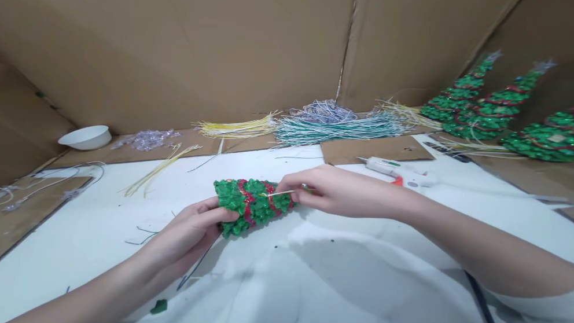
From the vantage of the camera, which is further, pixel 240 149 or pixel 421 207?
pixel 240 149

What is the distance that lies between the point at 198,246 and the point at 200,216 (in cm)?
5.2

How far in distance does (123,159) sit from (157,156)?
0.088 meters

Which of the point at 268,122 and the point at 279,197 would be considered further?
the point at 268,122

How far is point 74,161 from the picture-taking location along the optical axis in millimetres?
428

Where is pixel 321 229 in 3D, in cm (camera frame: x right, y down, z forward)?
(5.0, 13.3, 28.4)

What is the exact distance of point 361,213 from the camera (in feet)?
0.558

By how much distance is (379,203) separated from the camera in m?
0.164

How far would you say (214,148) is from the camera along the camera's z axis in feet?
1.491

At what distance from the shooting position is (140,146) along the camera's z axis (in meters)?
0.459

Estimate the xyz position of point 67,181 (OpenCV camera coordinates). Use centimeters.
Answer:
(-48.7, 5.9, 36.4)

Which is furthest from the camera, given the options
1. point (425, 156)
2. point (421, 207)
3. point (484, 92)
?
point (484, 92)

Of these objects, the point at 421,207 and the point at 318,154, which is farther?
the point at 318,154

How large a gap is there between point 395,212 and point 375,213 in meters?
0.015

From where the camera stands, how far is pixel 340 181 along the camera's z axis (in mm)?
173

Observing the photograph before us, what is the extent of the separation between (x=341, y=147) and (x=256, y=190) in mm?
256

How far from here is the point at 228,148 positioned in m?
0.454

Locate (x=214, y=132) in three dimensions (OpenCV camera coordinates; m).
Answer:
(-0.215, -0.115, 0.509)

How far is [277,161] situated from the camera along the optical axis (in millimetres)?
413

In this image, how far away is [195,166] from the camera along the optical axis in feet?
1.325

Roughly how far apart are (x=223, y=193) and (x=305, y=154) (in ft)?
0.816

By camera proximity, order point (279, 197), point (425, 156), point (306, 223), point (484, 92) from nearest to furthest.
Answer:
point (279, 197), point (306, 223), point (425, 156), point (484, 92)

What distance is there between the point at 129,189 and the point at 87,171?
15.9cm
